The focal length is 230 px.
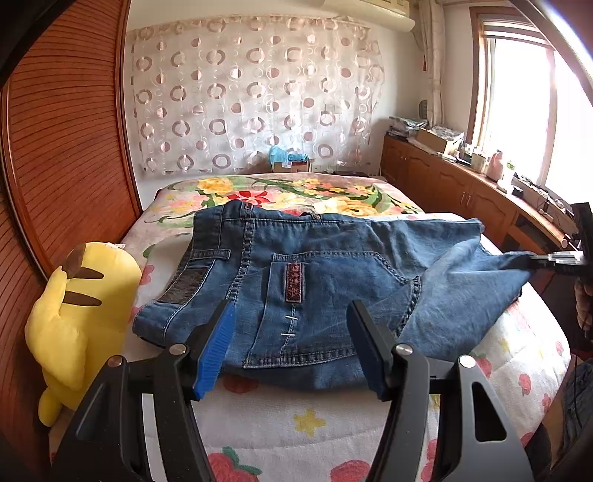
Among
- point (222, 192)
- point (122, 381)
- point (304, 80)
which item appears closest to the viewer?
point (122, 381)

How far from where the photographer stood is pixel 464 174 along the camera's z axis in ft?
3.818

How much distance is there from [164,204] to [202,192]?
0.215 metres

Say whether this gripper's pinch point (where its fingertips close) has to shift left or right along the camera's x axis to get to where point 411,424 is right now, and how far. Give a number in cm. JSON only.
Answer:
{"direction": "right", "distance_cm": 3.1}

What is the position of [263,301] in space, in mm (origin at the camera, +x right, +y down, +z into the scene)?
(-27, 50, 219)

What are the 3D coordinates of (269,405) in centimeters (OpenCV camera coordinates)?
(-1.8, 12.7, 15.4)

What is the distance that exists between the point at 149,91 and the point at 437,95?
8.255 feet

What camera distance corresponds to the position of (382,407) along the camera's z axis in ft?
0.491

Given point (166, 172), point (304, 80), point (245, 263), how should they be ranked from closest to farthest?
point (245, 263), point (304, 80), point (166, 172)

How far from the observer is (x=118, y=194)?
798mm

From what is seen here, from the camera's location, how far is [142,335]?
0.561ft

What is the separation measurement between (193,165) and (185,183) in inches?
30.01

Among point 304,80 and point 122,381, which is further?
point 304,80

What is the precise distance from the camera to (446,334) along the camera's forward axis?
168 mm

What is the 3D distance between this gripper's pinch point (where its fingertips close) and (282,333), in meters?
0.074

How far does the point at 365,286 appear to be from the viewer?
0.230 meters

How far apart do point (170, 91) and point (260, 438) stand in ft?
6.944

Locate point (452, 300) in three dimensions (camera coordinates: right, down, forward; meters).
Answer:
(0.172, 0.054, 0.196)

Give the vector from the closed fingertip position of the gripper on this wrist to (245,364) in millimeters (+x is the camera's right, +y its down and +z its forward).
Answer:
(-36, 56, 33)

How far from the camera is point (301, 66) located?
1.462 m

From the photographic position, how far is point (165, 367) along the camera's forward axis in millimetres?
60

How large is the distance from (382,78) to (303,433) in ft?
7.919

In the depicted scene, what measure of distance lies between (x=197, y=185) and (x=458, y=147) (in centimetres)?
196.8

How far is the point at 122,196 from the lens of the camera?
2.714 ft

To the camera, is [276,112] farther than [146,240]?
Yes

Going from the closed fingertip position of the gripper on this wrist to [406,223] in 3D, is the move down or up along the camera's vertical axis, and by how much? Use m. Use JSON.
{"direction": "up", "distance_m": 0.075}

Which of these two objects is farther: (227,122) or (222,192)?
(227,122)
